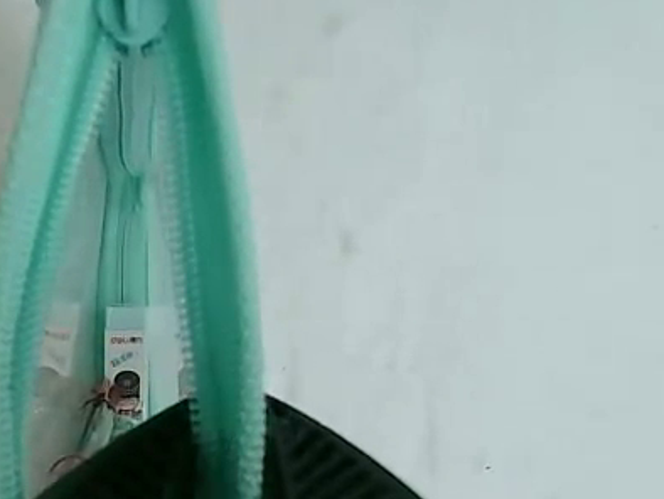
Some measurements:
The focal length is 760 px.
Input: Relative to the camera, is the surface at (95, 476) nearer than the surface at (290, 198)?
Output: Yes.
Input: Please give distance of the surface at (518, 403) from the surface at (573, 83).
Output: Around 153 mm.
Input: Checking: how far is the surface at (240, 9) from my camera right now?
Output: Around 338 mm.
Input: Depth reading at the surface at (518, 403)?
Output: Around 336 mm.
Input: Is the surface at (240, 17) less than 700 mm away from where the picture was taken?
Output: Yes.
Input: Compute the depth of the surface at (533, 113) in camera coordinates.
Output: Around 364 mm.
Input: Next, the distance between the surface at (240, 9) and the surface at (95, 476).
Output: Around 268 mm.
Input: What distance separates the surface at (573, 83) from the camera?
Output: Around 373 mm.
